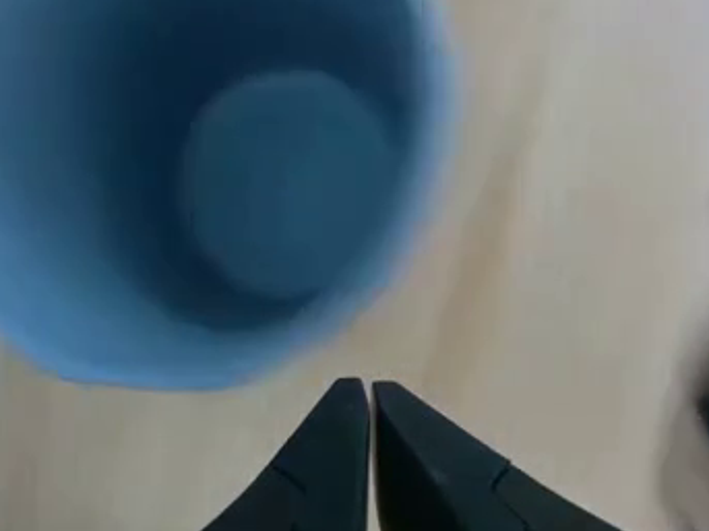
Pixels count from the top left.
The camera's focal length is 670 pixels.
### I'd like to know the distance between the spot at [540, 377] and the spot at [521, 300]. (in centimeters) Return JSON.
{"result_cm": 2}

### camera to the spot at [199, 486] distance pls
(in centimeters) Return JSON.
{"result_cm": 20}

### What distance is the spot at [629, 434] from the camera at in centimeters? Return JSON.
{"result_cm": 18}

